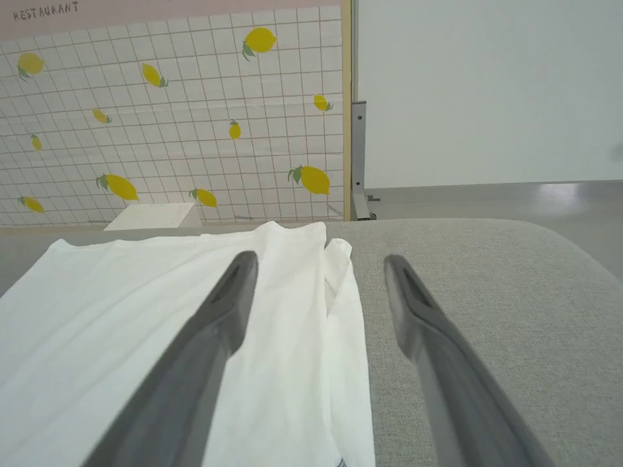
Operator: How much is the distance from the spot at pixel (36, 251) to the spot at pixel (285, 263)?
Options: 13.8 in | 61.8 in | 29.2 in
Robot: 13.8 in
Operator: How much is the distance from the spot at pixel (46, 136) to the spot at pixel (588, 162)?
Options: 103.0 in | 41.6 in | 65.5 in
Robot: 65.5 in
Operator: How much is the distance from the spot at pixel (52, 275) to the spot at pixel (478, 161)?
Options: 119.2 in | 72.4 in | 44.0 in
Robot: 44.0 in
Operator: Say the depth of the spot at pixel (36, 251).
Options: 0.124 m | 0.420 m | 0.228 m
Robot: 0.420 m
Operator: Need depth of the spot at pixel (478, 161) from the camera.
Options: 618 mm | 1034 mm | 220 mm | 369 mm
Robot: 1034 mm
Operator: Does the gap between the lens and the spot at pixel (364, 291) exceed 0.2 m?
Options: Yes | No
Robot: Yes
